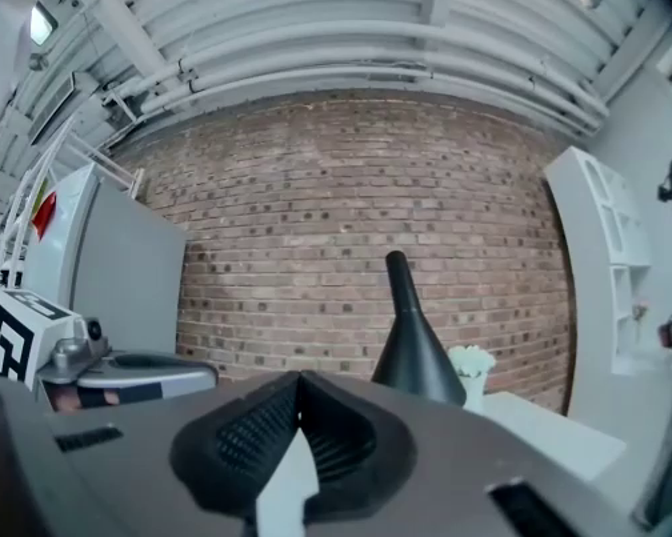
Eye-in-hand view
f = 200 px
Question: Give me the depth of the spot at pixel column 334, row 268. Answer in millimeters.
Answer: 848 millimeters

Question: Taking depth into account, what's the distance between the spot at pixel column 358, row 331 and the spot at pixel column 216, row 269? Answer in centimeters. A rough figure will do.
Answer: 70 centimeters

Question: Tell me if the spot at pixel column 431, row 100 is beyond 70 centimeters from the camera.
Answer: yep

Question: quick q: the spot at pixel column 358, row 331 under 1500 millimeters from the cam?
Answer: yep

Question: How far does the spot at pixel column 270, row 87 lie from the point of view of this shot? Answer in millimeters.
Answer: 1039 millimeters

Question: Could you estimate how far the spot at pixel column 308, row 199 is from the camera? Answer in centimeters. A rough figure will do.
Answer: 91 centimeters

